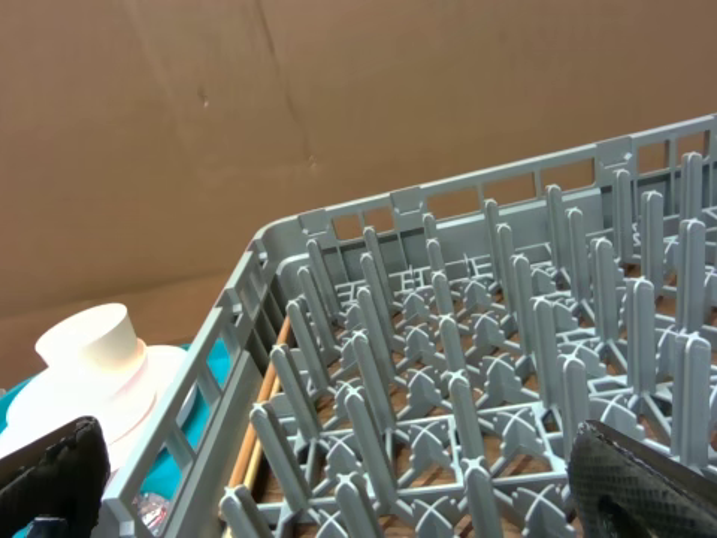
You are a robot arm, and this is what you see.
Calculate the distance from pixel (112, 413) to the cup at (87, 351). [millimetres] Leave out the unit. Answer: 52
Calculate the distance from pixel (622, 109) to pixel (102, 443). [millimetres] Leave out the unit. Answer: 585
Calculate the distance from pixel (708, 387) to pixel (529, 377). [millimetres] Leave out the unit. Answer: 122
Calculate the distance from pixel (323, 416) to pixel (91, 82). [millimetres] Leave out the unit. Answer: 486
